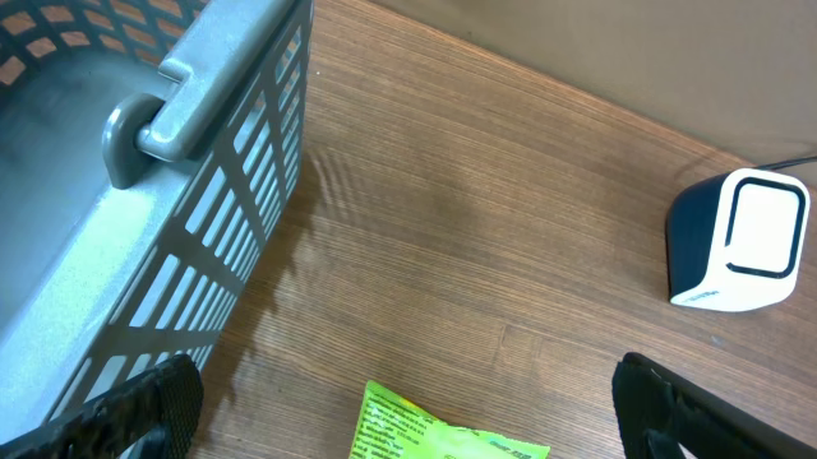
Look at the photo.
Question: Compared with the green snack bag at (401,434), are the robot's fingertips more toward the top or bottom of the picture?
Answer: top

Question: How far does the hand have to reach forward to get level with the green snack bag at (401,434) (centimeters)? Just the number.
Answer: 13.9

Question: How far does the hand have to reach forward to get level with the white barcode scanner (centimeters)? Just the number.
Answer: 25.7

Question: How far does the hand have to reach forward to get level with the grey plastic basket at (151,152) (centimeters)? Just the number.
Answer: 4.4

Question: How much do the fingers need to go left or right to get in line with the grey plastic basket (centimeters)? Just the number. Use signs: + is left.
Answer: 7.3

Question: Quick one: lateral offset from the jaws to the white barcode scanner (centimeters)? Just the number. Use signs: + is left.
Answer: -28.6

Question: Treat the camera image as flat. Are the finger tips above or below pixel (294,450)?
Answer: above

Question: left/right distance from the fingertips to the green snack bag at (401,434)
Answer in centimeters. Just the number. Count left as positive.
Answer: 0.7

